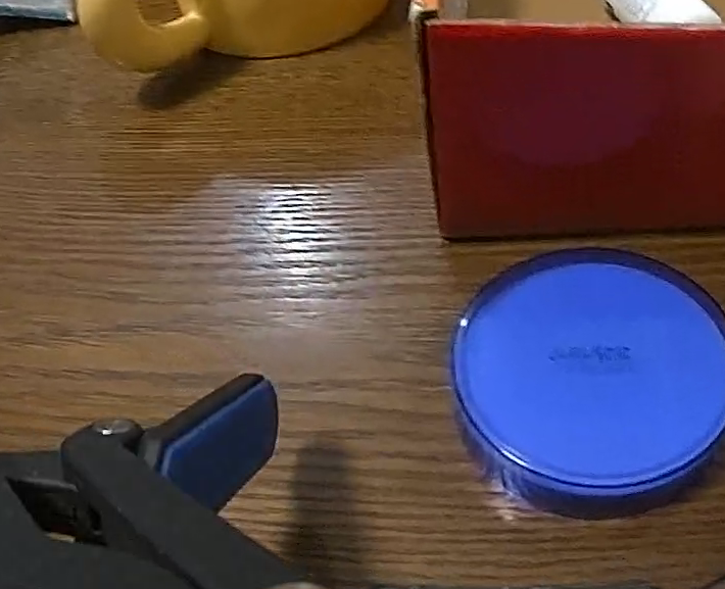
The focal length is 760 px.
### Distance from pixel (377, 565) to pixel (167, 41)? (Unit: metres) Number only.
0.208

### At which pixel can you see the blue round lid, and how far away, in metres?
(592, 381), 0.161 meters

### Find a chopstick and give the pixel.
not visible

